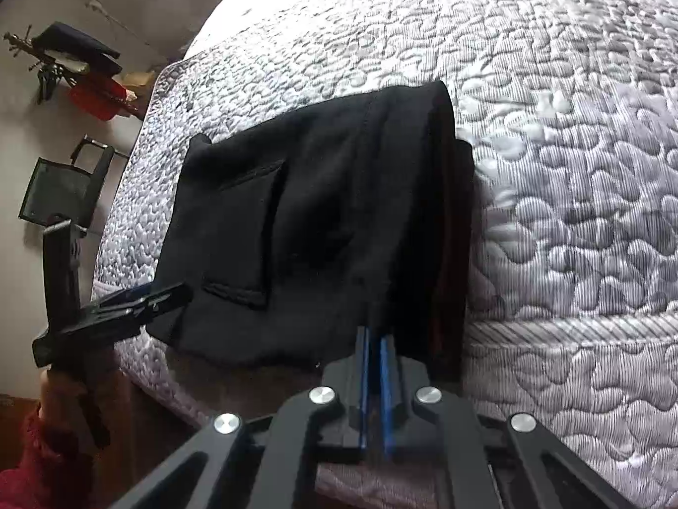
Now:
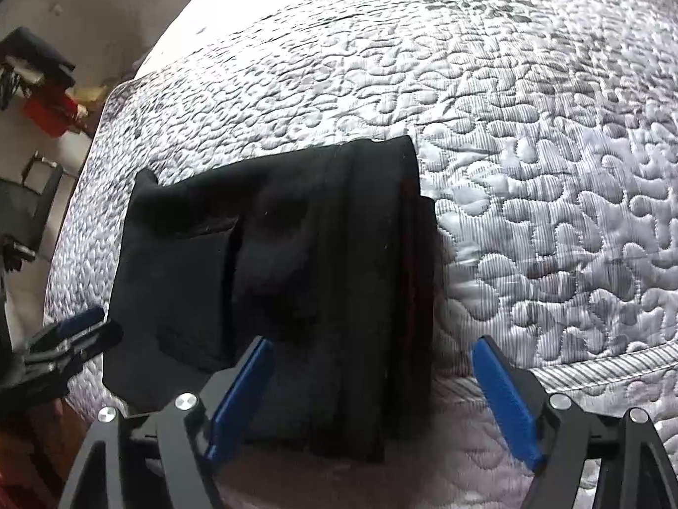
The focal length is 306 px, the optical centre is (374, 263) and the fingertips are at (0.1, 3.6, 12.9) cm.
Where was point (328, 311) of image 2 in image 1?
[360, 235]
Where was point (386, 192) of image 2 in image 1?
[419, 124]
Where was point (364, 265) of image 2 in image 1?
[395, 191]
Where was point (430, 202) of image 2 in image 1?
[467, 146]
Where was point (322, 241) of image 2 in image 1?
[357, 174]
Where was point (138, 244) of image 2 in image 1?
[189, 201]
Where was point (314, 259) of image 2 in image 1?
[349, 191]
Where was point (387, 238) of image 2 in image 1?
[418, 165]
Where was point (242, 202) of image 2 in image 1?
[286, 148]
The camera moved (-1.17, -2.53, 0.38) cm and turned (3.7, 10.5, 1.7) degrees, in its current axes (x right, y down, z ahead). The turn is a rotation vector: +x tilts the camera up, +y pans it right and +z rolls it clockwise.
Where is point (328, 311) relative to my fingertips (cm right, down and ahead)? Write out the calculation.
Match in image 1: (360, 235)
Lens distortion: small
With the camera's turn undone = (360, 235) rotated by (-3.7, -10.5, -1.7) degrees = (302, 256)
Shift in y = 256 - 311 = -55 px
Pixels from centre = 256 - 263 = -7 px
Depth = (focal length * move down - pixels from centre * move ahead) / shift = (306 * (-2.53) - (-7) * 0.38) / (-55) = (-774.18 - (-2.66)) / (-55) = -771.52 / (-55) = 14.0 cm
Right of the camera = (x - centre x) * depth / focal length = (328 - 374) * 14.0 / 306 = -2.1 cm
Down from the camera = (y - centre y) * depth / focal length = (311 - 263) * 14.0 / 306 = 2.2 cm
From the fingertips = (right, down, depth) - fingertips = (-2.1, 2.2, 14.0) - (0.1, 3.6, 12.9) = (-2.2, -1.4, 1.1) cm
If I closed now, would that point be between the fingertips? maybe
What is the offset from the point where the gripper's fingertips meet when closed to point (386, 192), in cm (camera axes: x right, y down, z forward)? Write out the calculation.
Match in image 1: (419, 124)
Lens distortion: too large to triangulate
Depth ~ 14.1 cm
Right of the camera = (x - centre x) * depth / focal length = (386 - 374) * 14.1 / 306 = 0.6 cm
Down from the camera = (y - centre y) * depth / focal length = (192 - 263) * 14.1 / 306 = -3.3 cm
From the fingertips = (right, down, depth) - fingertips = (0.6, -3.3, 14.1) - (0.1, 3.6, 12.9) = (0.5, -6.9, 1.2) cm
If I closed now, would that point be between the fingertips? no
